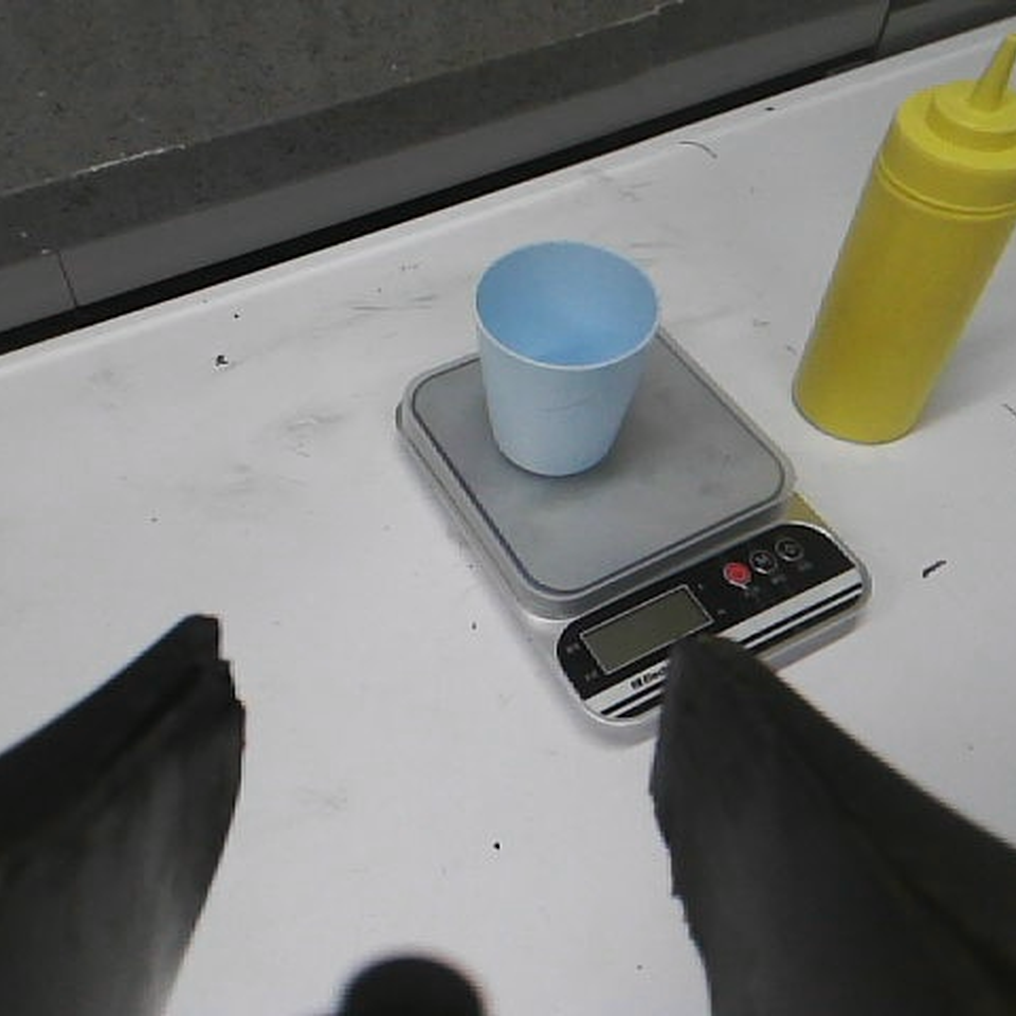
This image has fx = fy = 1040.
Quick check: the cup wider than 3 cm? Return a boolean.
True
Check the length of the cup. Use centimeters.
10.0 cm.
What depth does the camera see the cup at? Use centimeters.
45.3 cm.
